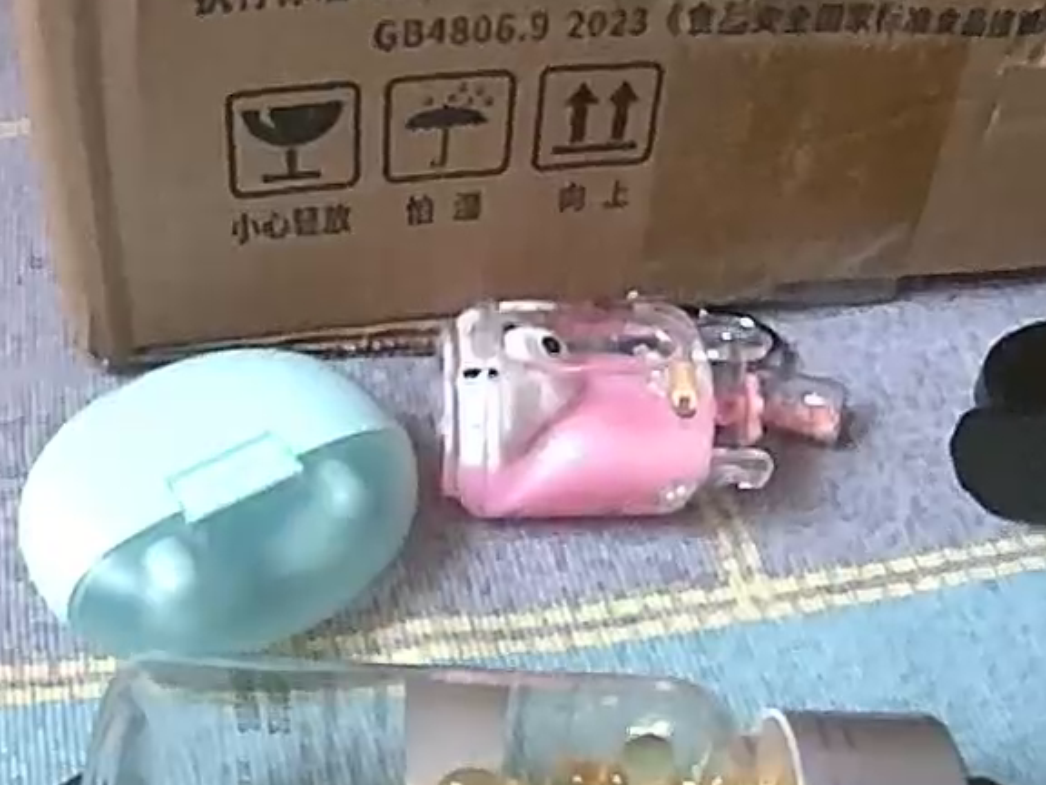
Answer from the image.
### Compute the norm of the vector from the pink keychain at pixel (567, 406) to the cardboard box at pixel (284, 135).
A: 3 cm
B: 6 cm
B

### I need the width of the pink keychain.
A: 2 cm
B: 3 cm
B

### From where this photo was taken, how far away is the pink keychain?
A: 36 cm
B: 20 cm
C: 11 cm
B

